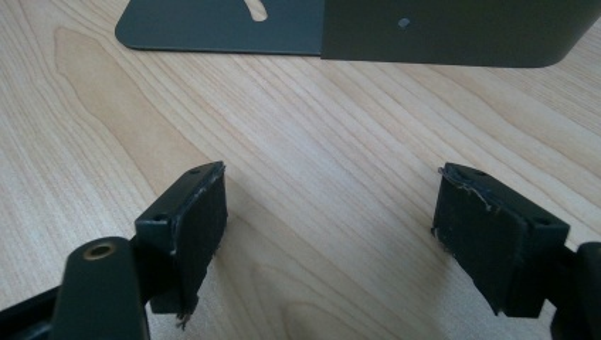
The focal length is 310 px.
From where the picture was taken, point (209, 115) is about 127 millimetres away.
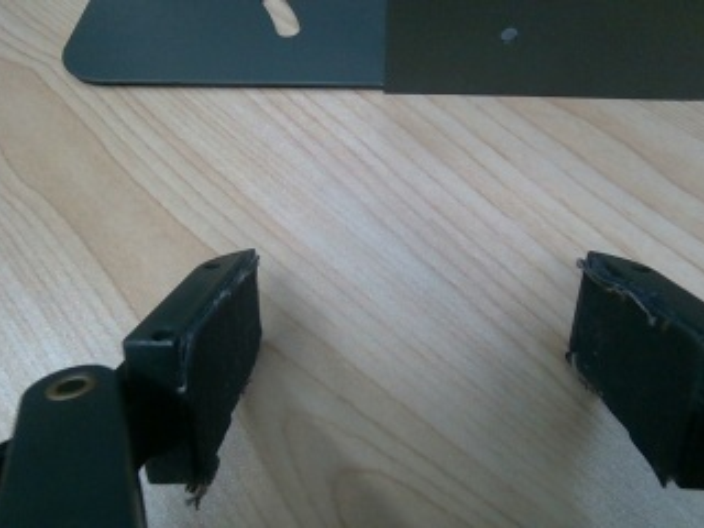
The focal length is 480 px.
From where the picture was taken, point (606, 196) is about 122 millimetres away.
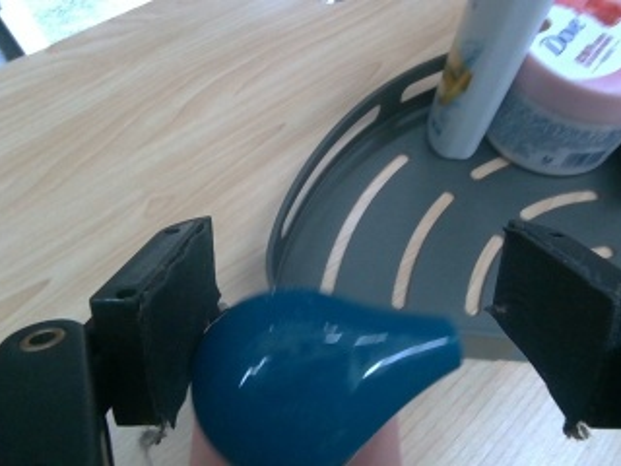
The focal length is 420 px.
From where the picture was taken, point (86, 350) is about 63 millimetres away.
